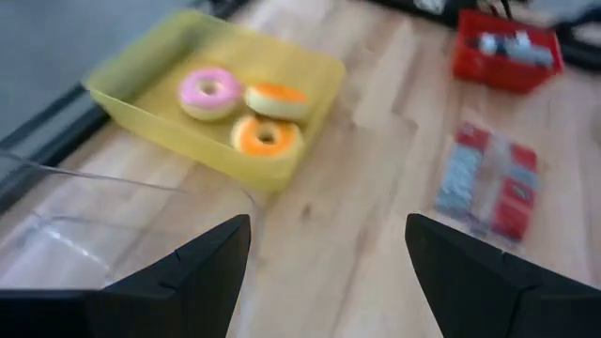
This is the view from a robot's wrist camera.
<question>For a two-finger grasp, how wide is the red basket, in cm? A rough figure will do. Digits only.</question>
<answer>15</answer>
